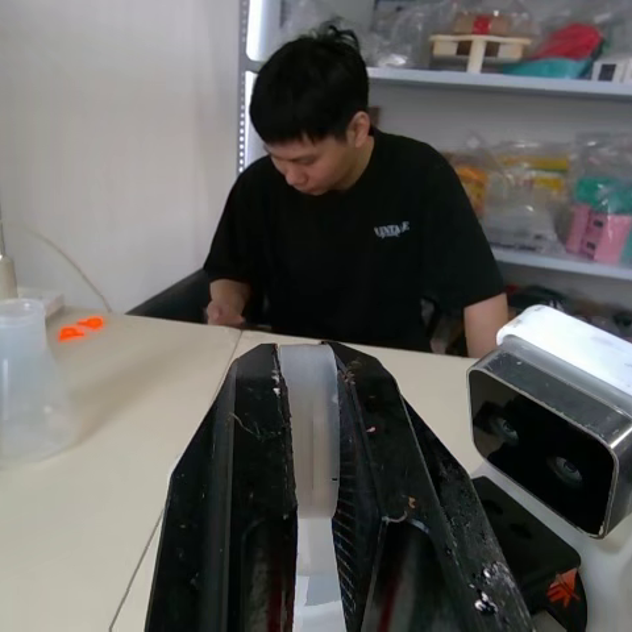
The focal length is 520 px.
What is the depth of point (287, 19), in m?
1.56
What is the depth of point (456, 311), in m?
0.95
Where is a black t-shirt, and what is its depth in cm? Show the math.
Position in the image: (342, 262)
Endpoints: (222, 217), (492, 254)
Span in the image = sqrt((492 - 222)**2 + (254 - 217)**2) = 273 px
Actual span ~ 50.8 cm
Depth = focal length * actual span / span in the image = 520 * 50.8 / 273 = 96.8 cm
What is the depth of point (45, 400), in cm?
45.9
